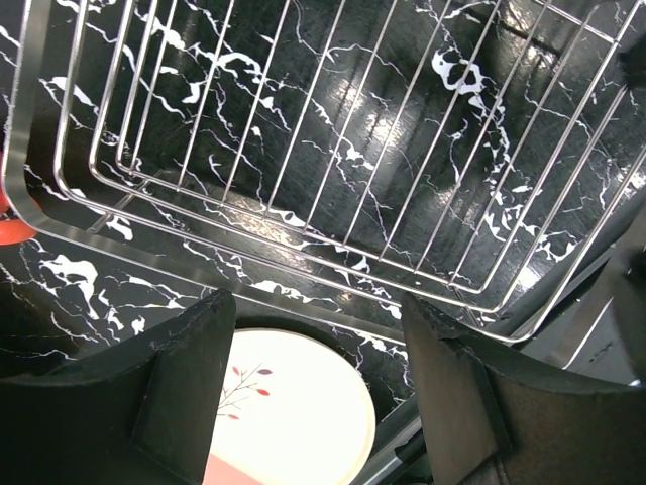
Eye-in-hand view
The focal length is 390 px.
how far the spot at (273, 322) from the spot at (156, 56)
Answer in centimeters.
21.1

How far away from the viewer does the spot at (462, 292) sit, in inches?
13.3

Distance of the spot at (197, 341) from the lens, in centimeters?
10.2

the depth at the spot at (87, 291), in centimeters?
30.0

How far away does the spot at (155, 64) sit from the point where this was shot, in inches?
10.1

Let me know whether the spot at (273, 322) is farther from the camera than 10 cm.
yes

